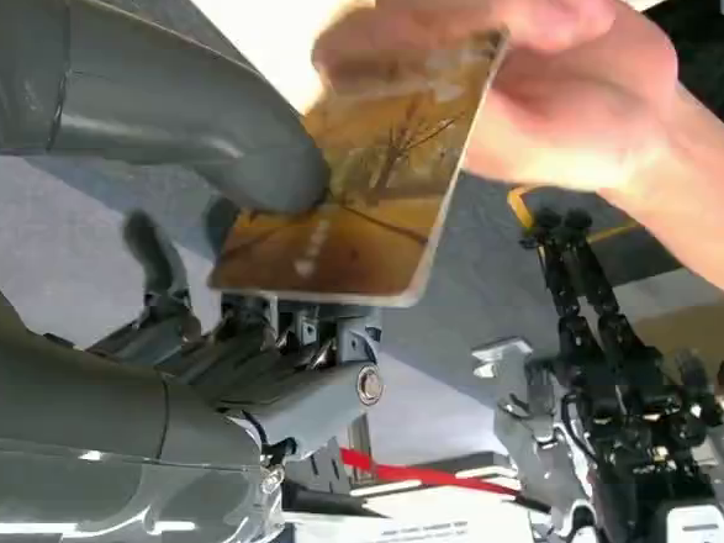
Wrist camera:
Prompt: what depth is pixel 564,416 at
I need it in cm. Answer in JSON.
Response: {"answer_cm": 176.8}

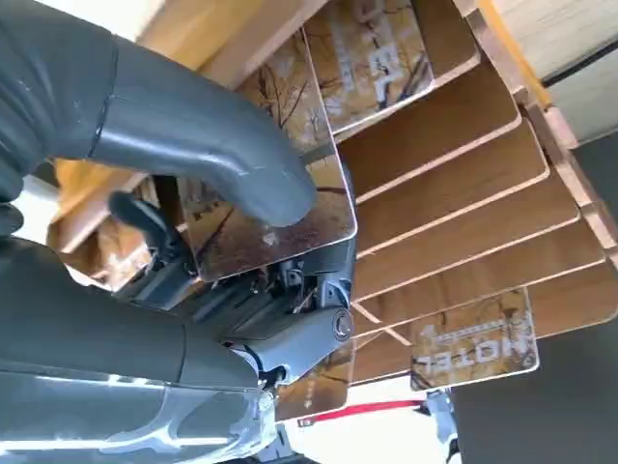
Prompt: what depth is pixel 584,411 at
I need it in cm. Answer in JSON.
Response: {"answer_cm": 20.3}

